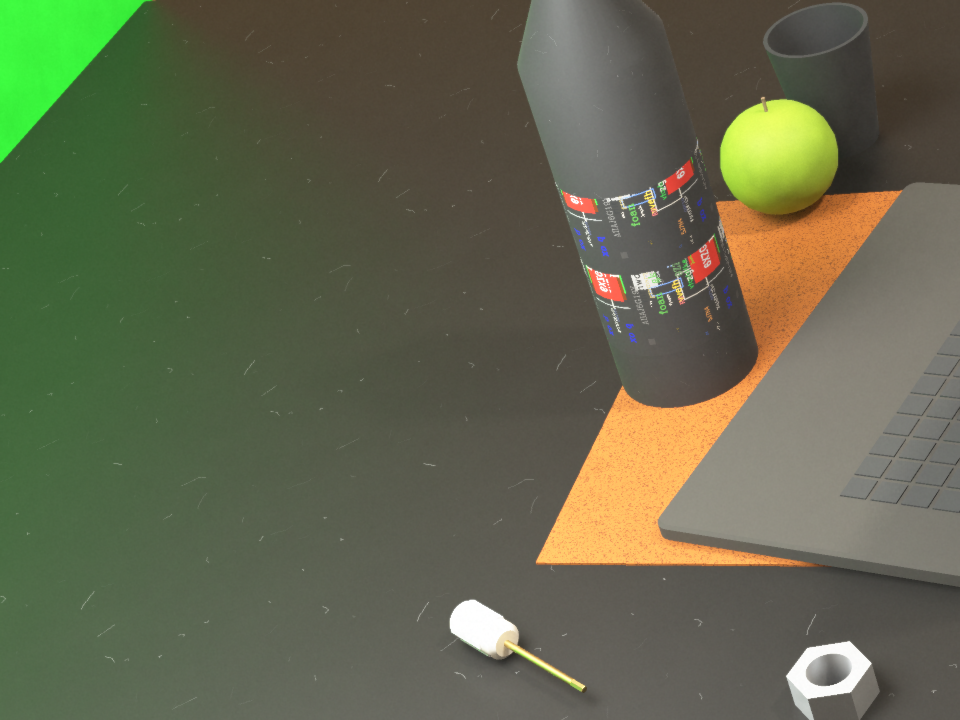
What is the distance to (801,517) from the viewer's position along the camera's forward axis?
56.80 inches

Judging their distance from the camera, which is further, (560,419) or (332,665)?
(560,419)

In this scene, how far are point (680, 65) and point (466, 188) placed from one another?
196 mm

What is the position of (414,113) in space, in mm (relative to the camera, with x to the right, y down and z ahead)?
(-51, -192, 2013)

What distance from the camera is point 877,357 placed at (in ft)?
5.068

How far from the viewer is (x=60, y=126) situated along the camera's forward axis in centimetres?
218.9

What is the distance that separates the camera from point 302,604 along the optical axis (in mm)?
1538

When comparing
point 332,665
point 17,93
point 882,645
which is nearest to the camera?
point 882,645

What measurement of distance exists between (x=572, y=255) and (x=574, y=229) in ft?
0.749

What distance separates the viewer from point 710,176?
1.801 meters

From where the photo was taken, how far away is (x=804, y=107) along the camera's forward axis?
1.704 metres

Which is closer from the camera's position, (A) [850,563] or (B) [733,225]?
(A) [850,563]

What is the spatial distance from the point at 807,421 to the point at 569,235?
0.332 m

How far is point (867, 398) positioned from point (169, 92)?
86.1 cm

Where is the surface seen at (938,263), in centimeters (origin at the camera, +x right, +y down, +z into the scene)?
(28.5, -6.0, 160.6)

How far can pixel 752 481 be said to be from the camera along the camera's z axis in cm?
148.3

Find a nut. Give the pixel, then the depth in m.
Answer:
(827, 672), 1.341 m

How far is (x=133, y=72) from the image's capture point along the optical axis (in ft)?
7.330
